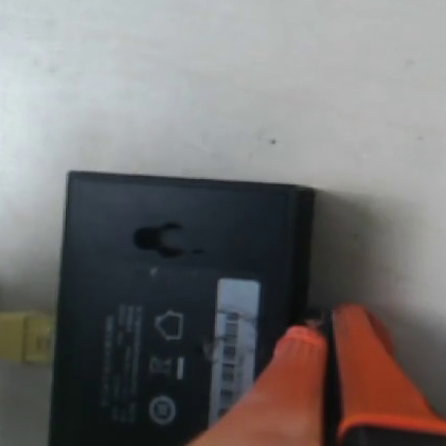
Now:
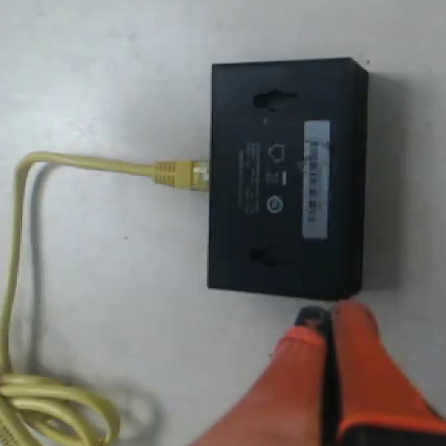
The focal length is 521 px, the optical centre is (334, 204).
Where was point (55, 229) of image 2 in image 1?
out of view
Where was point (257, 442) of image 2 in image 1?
on the gripper
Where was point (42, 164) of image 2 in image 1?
out of view
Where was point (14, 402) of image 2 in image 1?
out of view
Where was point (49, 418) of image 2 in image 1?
out of view
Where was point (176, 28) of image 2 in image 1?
[22, 91]
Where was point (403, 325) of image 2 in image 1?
out of view
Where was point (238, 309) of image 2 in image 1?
out of view
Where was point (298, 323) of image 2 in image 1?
on the gripper
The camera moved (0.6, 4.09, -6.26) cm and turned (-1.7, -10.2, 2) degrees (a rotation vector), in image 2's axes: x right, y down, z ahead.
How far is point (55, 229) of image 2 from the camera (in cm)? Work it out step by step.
Same point in image 1: out of view, so can't triangulate
Depth by eye ≈ 24.6 cm
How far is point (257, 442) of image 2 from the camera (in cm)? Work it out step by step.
Same point in image 1: it moves with the camera, so can't triangulate
Depth by eye ≈ 6.6 cm
